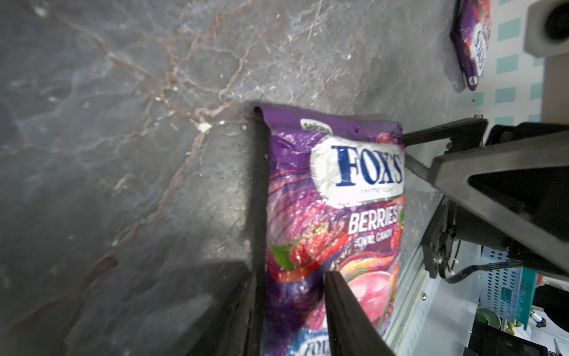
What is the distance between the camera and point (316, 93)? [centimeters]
11.9 centimeters.
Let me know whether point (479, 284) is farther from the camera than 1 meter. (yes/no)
No
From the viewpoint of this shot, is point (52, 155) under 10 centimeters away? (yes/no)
Yes
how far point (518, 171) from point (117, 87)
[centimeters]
Approximately 18.7 centimeters.
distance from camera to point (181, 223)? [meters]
Estimated at 0.077 meters.
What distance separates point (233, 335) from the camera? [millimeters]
Roughly 63 millimeters.
